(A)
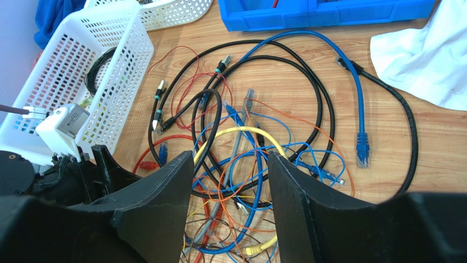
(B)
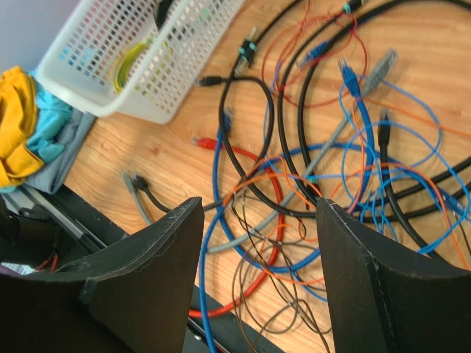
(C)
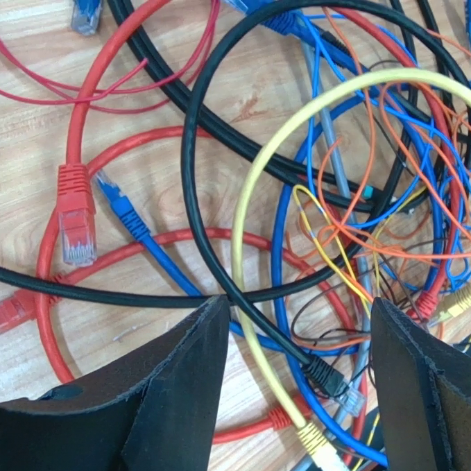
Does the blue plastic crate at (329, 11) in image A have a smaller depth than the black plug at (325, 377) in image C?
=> No.
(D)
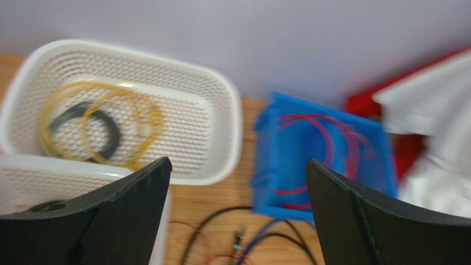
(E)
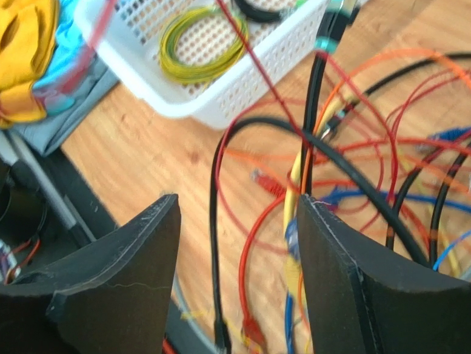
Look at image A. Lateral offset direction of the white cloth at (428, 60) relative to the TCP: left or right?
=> Right.
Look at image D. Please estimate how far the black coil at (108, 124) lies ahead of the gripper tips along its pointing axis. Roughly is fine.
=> Roughly 9 in.
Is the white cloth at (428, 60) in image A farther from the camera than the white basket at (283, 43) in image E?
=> No.
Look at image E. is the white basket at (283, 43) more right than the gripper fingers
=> Yes.
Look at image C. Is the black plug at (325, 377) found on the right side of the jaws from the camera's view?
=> Yes.
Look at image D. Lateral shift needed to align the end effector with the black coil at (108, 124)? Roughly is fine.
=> Left by 10 in.
